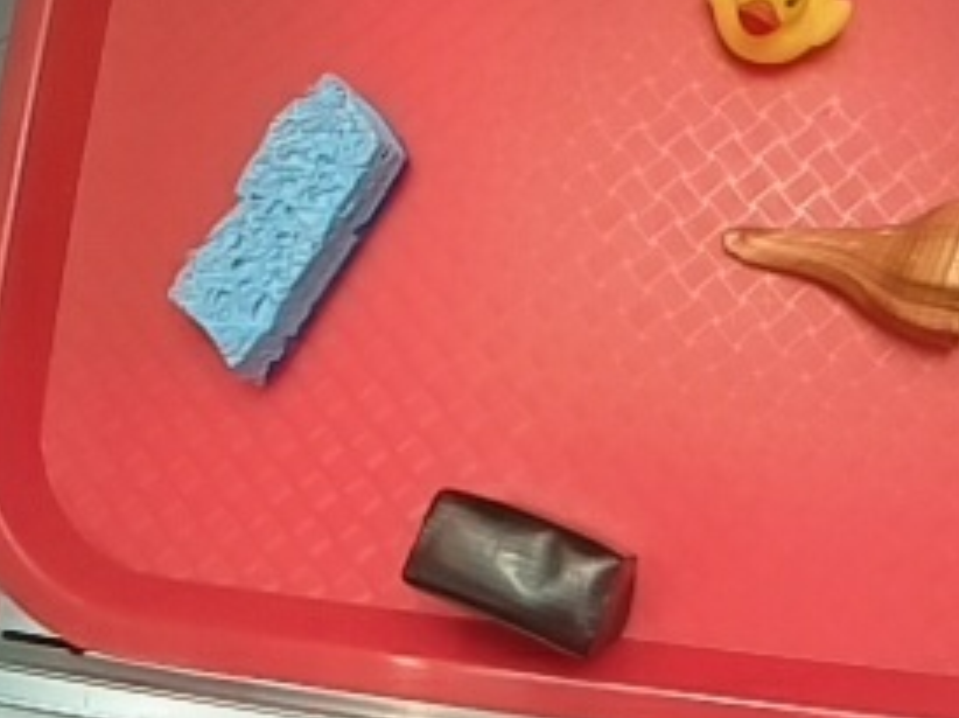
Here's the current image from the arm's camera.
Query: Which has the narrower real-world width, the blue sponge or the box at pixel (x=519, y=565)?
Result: The box
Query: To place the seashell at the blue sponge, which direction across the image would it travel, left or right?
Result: Left
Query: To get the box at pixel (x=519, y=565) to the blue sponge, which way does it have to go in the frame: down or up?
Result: Up
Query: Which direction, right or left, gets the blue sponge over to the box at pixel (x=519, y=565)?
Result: Right
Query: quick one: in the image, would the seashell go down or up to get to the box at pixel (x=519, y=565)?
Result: Down
